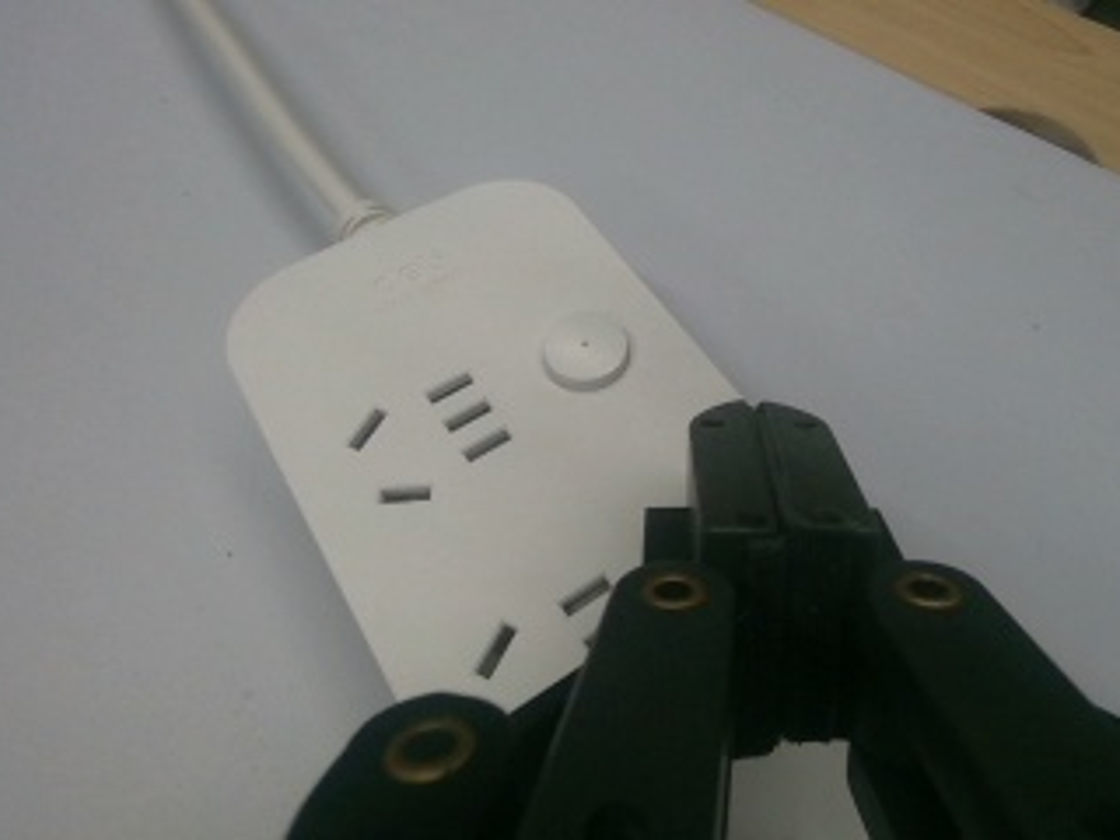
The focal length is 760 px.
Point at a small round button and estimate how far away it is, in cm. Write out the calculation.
Pixel: (589, 348)
Edges: (544, 351), (628, 351)
Apparent span = 628 - 544 = 84 px
Actual span ≈ 1.4 cm
Distance from the camera = focal length · actual span / apparent span = 760 · 1.4 / 84 = 12.7 cm
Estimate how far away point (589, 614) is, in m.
0.106
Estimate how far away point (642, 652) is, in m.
0.064
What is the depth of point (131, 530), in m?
0.141
